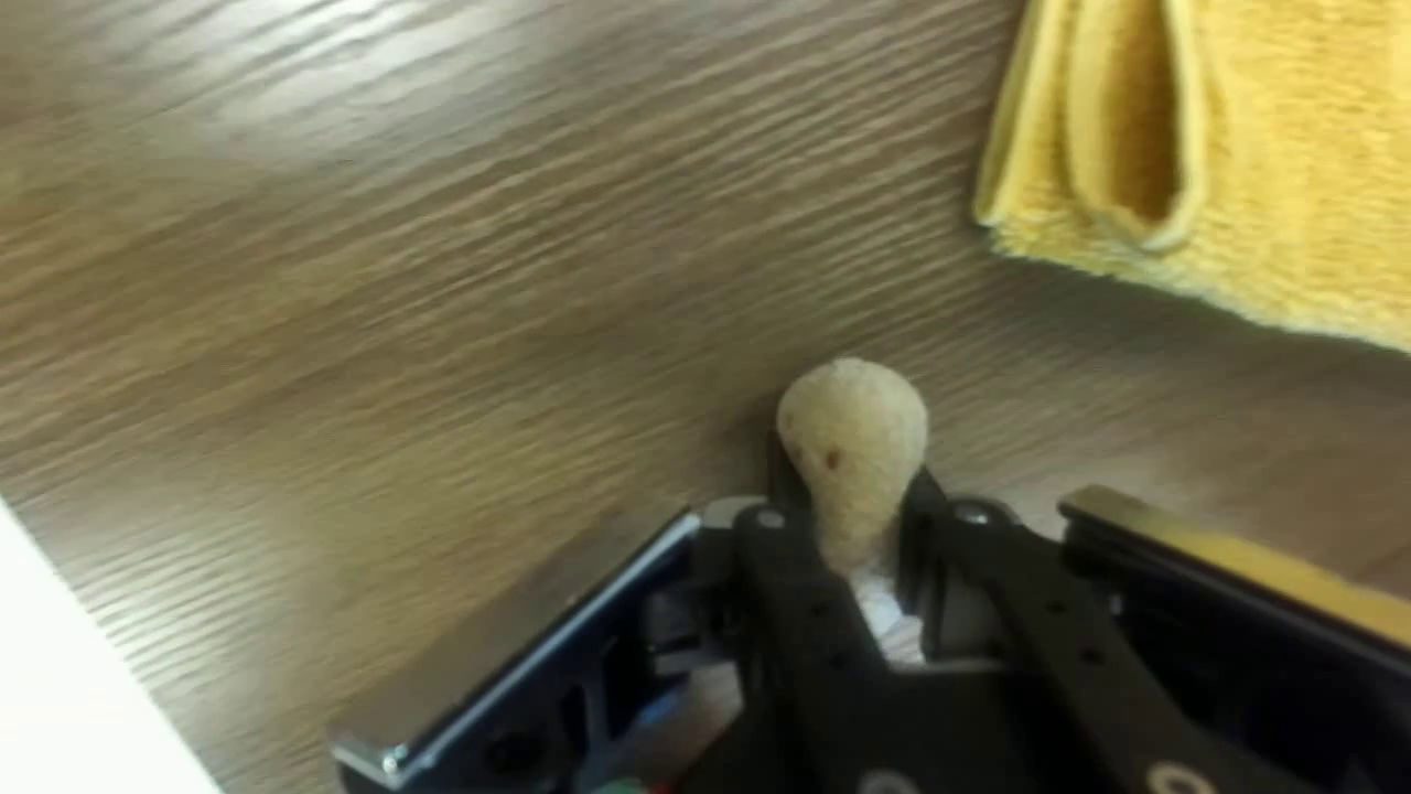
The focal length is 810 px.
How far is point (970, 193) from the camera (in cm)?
17.1
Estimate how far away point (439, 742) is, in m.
0.08
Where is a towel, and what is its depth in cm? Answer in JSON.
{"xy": [1269, 143], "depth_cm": 15.3}
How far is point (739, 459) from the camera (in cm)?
17.9
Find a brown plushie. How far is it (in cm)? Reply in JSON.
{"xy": [853, 425], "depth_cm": 14.5}
